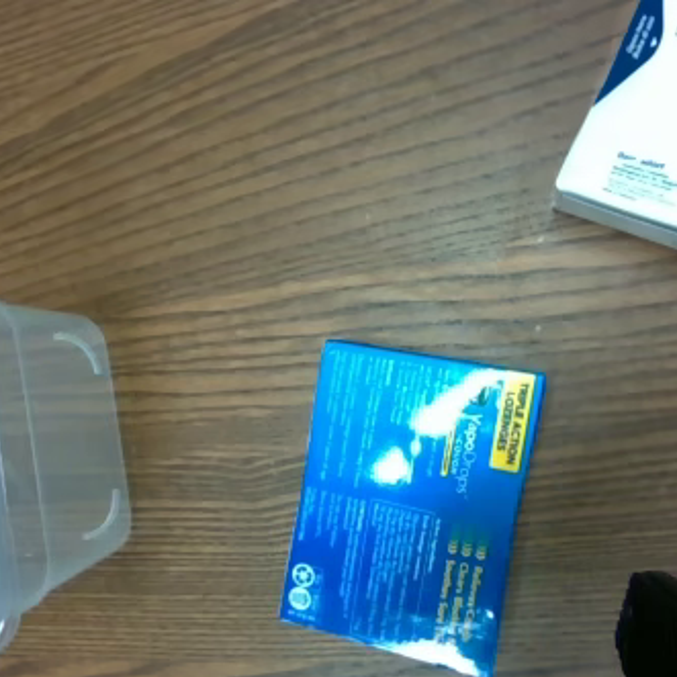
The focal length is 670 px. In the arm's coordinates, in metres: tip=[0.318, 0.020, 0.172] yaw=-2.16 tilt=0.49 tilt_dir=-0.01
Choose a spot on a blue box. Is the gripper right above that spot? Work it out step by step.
Blue box: pixel (426, 420)
Where the gripper would land: (416, 454)
Error right in the image ≈ 0.004 m
Error up in the image ≈ 0.012 m
Image right, in the arm's axes = (cos(yaw), sin(yaw)) = (cos(-2.16), sin(-2.16)) = (-0.556, -0.831)
Image up, in the arm's axes = (-sin(yaw), cos(yaw)) = (0.831, -0.556)
Move = error right × image right + error up × image up = 0.004 × (-0.556, -0.831) + 0.012 × (0.831, -0.556) = (0.008, -0.010) m
New position = tip + move = (0.318, 0.020) + (0.008, -0.010) = (0.326, 0.010) m
Length of the move = √(0.008² + (-0.010)²) = 0.013 m
Lined up (within 0.02 m)? 0.013 < 0.02, so yes
